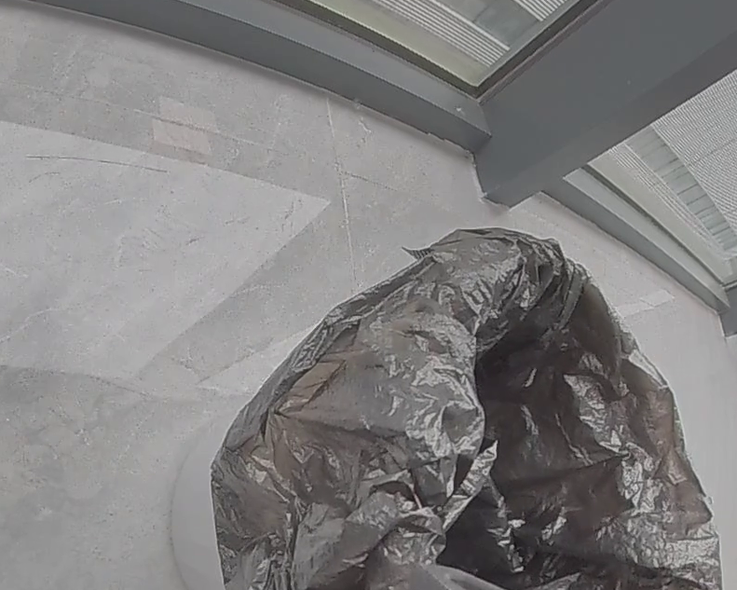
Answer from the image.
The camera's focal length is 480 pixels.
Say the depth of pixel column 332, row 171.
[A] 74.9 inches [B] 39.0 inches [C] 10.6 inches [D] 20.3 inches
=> D
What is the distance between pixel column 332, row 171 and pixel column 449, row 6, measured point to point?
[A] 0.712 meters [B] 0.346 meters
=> B
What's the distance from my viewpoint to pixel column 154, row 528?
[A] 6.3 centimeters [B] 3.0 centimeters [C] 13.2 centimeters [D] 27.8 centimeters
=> D
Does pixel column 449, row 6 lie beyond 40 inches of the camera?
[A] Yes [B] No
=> B
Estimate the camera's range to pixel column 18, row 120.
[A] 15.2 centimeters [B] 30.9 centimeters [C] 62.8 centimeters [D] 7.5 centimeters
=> B
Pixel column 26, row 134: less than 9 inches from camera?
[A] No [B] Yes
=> A
